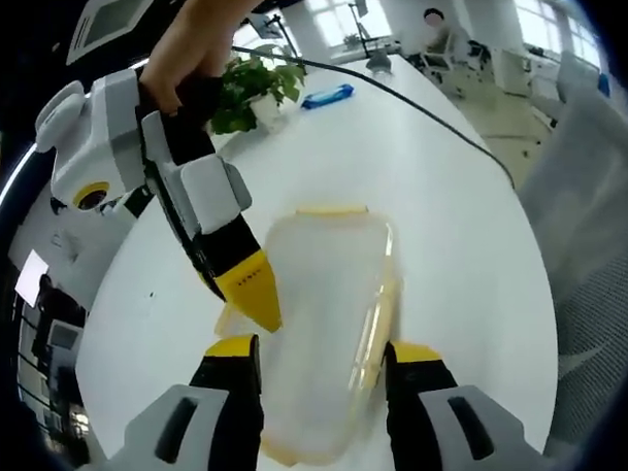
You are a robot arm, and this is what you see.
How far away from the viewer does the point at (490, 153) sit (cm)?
~23.5 cm

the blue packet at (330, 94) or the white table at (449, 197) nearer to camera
The white table

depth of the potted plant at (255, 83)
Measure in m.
~0.495 m

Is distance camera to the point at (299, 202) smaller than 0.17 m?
No

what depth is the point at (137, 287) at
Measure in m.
~0.376 m

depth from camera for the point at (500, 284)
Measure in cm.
~13.9 cm

